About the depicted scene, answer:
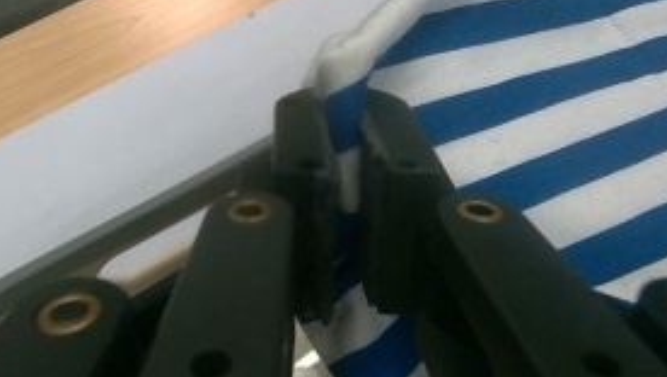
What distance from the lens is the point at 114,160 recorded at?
0.876 feet

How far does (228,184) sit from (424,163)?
0.10 m

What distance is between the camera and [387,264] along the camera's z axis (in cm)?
8.7

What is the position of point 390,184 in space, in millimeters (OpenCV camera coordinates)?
(9, -1, 83)

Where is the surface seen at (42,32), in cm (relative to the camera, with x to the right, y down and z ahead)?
(-19.6, -10.5, 33.8)

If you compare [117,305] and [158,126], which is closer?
[117,305]

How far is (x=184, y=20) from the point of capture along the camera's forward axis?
340mm

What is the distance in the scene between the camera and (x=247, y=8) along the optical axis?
1.128ft

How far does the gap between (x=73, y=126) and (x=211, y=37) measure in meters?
0.09

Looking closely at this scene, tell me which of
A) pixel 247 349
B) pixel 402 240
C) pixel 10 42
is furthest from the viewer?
pixel 10 42

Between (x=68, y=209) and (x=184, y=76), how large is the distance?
0.10 m

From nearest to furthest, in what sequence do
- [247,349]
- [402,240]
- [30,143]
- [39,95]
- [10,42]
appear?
1. [247,349]
2. [402,240]
3. [30,143]
4. [39,95]
5. [10,42]

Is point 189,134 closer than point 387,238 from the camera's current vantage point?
No

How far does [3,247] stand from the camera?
0.804 feet

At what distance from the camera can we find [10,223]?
25.1 centimetres

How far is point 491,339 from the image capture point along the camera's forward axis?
62mm

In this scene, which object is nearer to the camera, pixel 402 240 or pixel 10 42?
pixel 402 240

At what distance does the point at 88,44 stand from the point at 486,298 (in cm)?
34.1

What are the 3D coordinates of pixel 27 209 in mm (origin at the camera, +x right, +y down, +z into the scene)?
(-155, 10, 255)

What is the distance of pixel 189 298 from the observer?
2.38 inches

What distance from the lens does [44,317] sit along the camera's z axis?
0.06 metres
